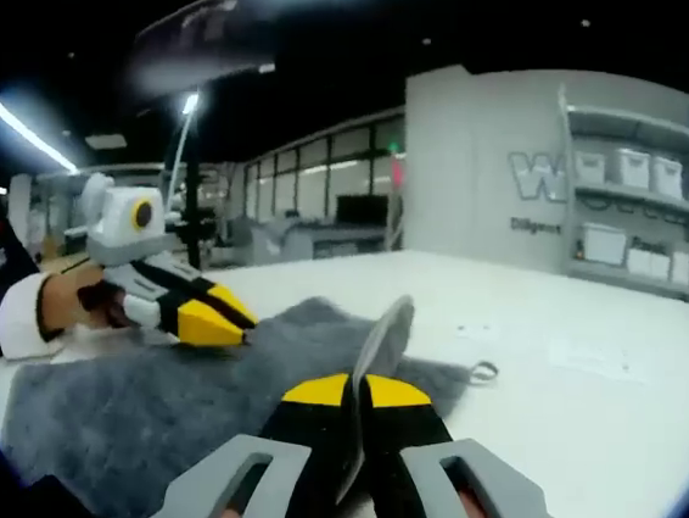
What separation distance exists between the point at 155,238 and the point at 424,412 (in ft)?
0.780

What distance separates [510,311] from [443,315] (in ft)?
0.403

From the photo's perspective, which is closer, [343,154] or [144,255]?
[144,255]

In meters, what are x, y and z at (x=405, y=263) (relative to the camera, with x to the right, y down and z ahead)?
(0.172, 0.014, 0.710)

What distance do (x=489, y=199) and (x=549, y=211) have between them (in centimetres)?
62.0

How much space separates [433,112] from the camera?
2.279 m

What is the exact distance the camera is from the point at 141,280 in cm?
15.2

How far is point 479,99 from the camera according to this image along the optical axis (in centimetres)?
201.3

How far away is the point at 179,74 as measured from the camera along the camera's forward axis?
405 mm

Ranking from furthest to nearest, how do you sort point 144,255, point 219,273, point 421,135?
point 421,135 > point 219,273 > point 144,255

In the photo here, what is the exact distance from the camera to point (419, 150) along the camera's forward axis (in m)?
2.440

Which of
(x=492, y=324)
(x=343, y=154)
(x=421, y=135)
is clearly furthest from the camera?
(x=343, y=154)

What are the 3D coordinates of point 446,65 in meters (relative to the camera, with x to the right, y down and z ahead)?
(1.095, -2.115, 2.066)

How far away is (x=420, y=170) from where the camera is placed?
2.460 metres

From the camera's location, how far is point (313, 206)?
15.222 feet

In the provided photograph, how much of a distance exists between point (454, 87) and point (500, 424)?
115.57 inches

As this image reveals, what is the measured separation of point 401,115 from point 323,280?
351.6 cm

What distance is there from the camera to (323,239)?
2165 millimetres

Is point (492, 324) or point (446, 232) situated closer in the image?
point (492, 324)

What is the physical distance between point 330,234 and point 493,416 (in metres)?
2.116

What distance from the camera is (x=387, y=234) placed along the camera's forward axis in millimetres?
2665

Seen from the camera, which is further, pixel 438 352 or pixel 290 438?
pixel 438 352

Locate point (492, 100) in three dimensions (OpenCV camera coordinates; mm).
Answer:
(1494, -1614, 1942)
